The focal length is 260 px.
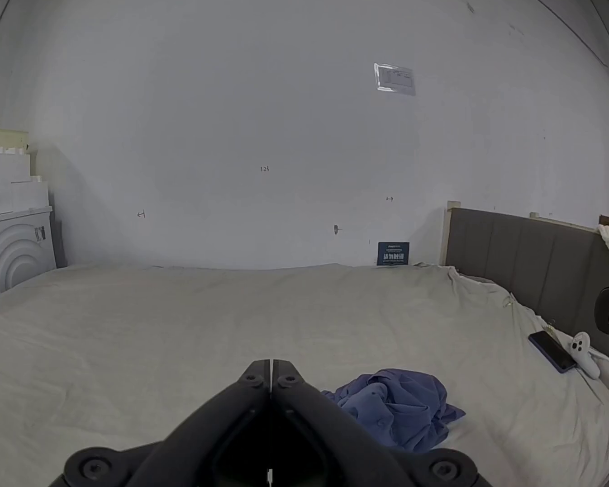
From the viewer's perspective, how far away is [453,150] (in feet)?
3.93

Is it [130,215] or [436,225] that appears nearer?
[130,215]

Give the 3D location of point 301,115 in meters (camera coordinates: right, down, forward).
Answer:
(-0.003, -0.596, 1.108)

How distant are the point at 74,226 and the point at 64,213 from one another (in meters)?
0.12

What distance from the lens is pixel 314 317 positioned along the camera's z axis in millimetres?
683

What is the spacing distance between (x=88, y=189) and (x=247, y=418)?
157.5 cm

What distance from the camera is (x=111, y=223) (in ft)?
3.63

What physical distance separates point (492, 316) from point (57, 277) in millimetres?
1663

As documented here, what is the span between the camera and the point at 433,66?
1103 millimetres

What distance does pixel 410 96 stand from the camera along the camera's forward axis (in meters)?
1.13

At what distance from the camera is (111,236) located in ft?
3.66

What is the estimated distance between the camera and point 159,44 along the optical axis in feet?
3.11

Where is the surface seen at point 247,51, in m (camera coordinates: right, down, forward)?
(-0.249, -0.952, 1.016)

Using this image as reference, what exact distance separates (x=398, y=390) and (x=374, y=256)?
1011 millimetres

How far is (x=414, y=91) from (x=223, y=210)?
1.16m

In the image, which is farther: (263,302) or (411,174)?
(411,174)

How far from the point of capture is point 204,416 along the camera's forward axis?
0.194 feet

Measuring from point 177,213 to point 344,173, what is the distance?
2.712 feet

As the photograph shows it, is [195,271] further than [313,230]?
No

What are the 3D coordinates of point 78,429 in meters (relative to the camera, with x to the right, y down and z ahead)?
(-0.333, 0.289, 0.211)

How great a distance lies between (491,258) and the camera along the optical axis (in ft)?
2.78
